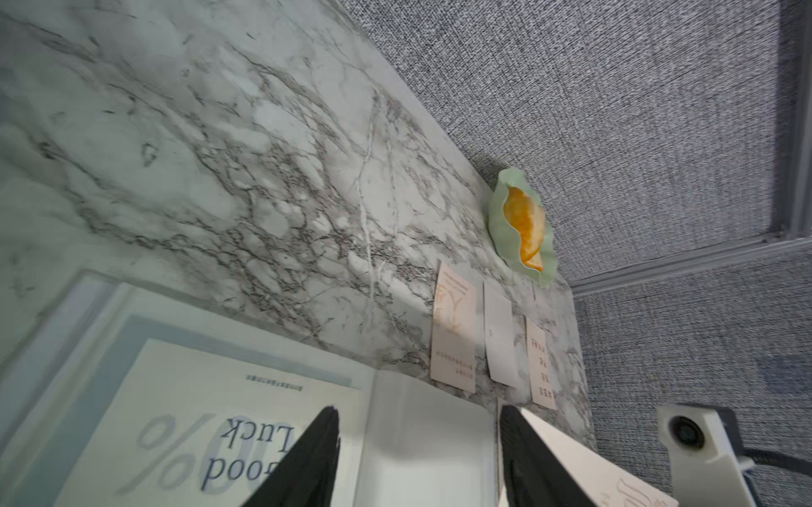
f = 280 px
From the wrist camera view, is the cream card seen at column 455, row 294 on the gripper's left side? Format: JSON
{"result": false}

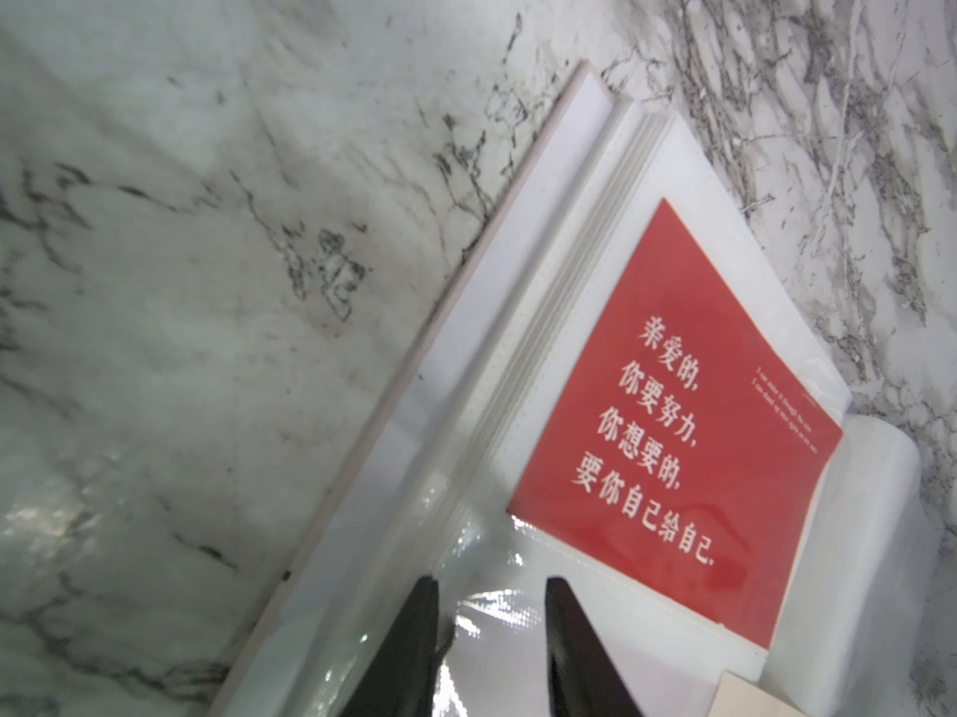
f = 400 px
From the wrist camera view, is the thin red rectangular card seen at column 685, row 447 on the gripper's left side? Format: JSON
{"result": false}

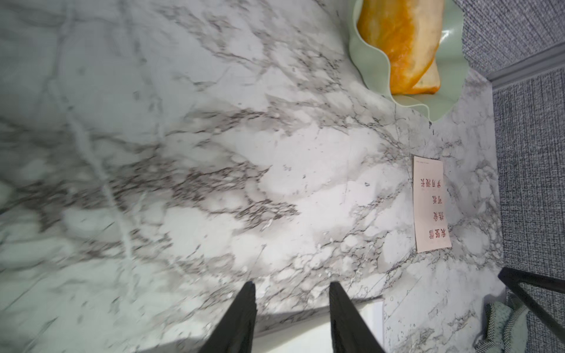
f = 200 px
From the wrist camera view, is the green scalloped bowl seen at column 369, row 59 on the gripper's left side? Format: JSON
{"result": false}

